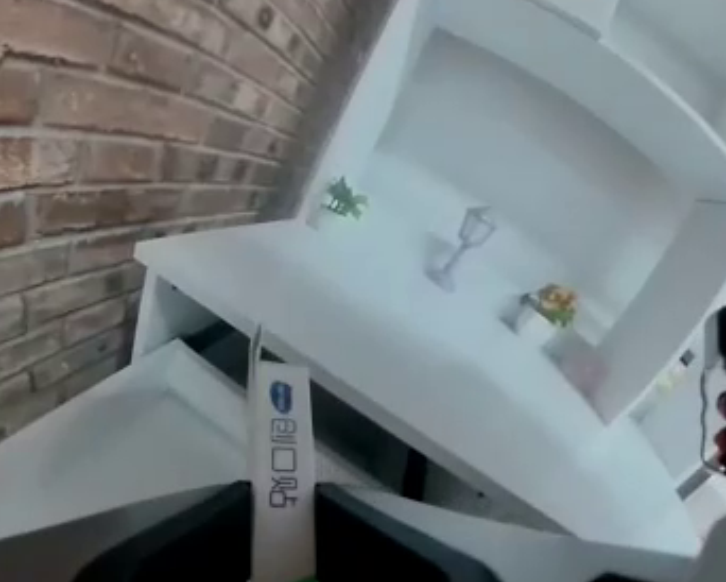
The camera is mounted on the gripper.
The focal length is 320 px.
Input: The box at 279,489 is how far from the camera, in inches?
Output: That's 3.6 in.
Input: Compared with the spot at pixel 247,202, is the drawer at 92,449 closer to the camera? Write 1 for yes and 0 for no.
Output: 1
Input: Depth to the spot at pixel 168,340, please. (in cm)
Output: The camera is 33.1 cm from the spot at pixel 168,340.
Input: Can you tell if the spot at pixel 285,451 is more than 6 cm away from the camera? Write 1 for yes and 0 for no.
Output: 1
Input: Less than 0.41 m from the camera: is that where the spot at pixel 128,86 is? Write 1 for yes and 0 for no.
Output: 1
